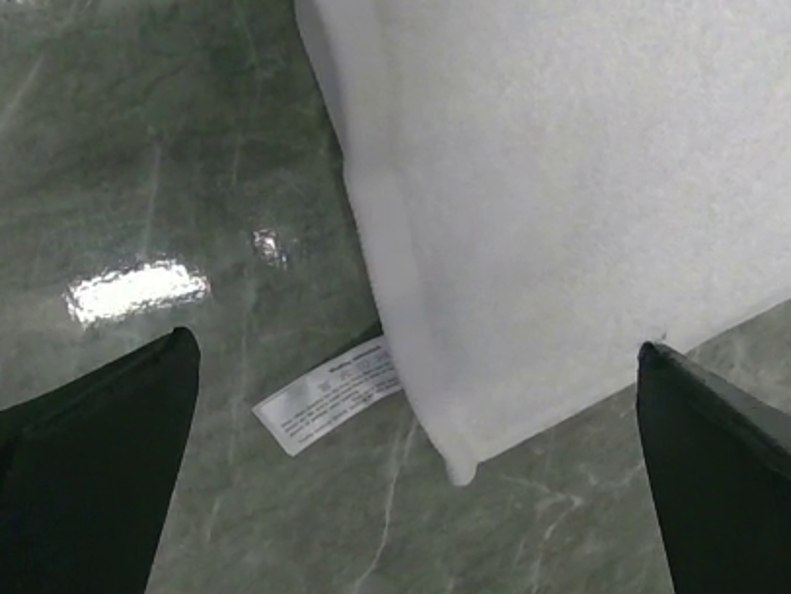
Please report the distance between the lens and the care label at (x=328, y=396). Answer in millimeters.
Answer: I'd estimate 286 millimeters.
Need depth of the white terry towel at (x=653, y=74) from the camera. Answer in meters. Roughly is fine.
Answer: Roughly 0.29 meters.
